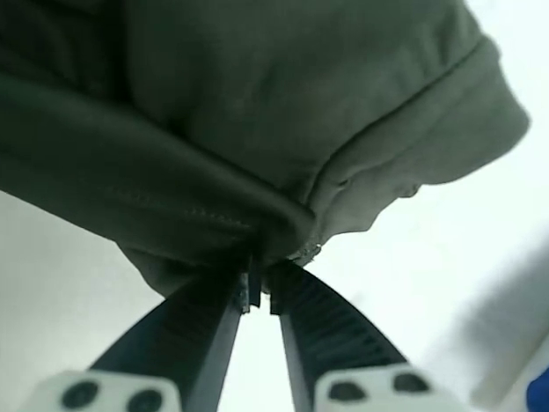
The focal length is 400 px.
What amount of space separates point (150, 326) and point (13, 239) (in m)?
0.084

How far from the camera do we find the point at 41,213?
0.141 metres

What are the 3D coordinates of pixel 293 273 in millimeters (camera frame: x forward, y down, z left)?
(124, 21, -6)

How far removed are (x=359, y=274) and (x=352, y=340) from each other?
5.7 cm

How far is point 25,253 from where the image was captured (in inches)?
5.84

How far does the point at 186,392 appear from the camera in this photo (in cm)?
7.6

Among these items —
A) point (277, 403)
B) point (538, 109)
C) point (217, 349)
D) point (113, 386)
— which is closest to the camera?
point (113, 386)

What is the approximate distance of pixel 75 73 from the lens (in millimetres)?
126

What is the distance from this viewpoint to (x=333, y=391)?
0.074 metres

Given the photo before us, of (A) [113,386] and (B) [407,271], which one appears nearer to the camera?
(A) [113,386]

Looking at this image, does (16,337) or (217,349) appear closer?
(217,349)

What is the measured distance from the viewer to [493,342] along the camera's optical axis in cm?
15.5

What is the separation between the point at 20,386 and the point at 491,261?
0.200 m

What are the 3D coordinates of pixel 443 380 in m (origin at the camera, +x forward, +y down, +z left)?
(0.163, 0.072, -0.070)

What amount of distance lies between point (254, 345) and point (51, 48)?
12.6 centimetres

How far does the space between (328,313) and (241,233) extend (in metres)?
0.049

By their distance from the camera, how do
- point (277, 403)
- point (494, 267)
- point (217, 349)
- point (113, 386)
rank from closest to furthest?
point (113, 386) < point (217, 349) < point (494, 267) < point (277, 403)

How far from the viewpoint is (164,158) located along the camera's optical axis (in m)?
0.130

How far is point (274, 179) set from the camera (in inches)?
5.22

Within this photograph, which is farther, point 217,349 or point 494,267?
point 494,267

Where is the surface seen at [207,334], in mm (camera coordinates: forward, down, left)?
(94, 30, 16)

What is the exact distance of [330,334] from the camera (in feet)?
0.306
